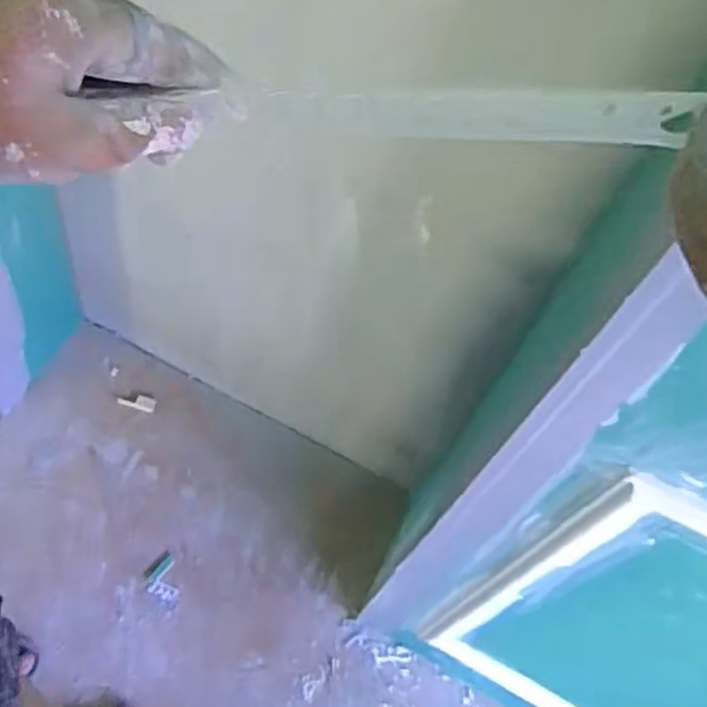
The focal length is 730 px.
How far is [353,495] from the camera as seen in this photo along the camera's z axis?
160.7cm

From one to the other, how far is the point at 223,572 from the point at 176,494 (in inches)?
7.91

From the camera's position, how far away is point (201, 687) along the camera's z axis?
142.8 cm

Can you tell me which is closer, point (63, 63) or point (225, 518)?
point (63, 63)

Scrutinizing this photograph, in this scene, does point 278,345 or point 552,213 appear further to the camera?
point 278,345

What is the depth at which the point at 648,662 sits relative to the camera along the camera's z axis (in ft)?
4.449

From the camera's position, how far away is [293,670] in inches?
57.95

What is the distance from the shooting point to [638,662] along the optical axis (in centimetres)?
136.1

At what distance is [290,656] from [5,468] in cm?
74.2

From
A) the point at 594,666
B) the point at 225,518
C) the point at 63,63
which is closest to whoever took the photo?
the point at 63,63

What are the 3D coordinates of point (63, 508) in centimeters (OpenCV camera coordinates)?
(-65.1, 34.0, 155.4)

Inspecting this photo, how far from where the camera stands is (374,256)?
1384mm

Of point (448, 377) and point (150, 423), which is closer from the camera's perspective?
point (448, 377)

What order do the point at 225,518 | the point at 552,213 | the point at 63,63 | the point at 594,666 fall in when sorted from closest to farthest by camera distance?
the point at 63,63 < the point at 552,213 < the point at 594,666 < the point at 225,518

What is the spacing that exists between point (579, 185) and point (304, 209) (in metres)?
0.501

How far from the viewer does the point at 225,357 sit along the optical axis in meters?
1.667

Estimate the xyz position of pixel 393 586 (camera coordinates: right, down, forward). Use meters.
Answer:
(0.062, 0.474, 1.562)

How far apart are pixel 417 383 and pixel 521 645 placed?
1.641ft

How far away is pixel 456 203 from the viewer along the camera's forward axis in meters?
1.228

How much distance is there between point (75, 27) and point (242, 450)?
4.760 feet

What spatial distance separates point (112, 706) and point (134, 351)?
2.507ft

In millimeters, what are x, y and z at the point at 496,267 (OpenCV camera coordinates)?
(219, -146, 1253)

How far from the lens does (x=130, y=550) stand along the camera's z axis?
1.532m
